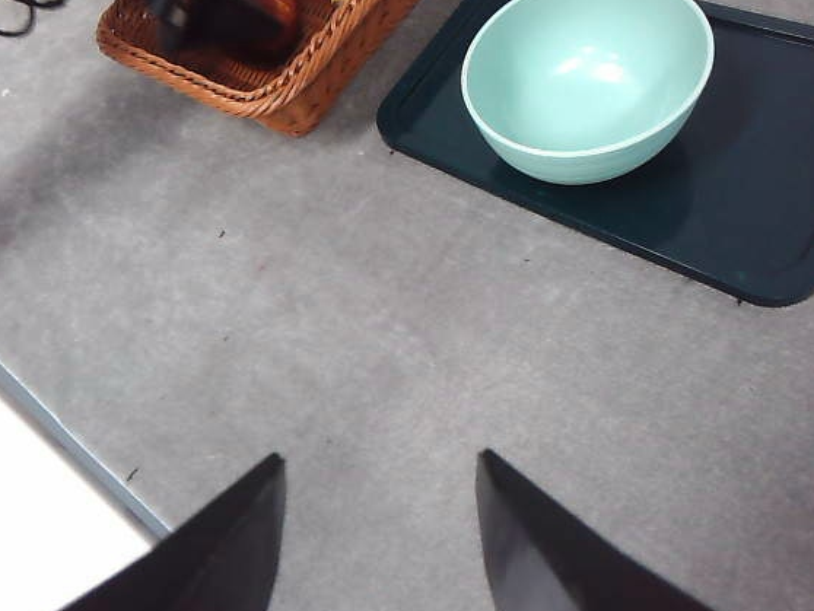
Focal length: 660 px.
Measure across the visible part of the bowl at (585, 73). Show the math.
Real span: about 12.1 cm
Edges: (486, 140), (696, 6)
Apparent span = sqrt((696 - 486)^2 + (140 - 6)^2) = 249 px
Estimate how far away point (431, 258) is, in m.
0.38
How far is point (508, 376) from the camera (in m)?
0.33
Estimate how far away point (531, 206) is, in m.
0.37
